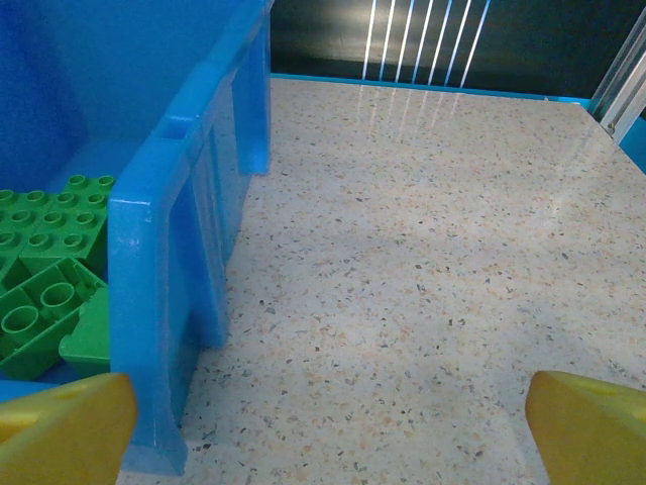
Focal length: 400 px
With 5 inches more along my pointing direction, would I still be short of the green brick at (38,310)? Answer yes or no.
No
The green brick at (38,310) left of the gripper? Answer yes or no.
Yes
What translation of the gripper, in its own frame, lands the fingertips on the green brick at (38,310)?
5.1 inches to the left; 1.2 inches down; 3.0 inches forward
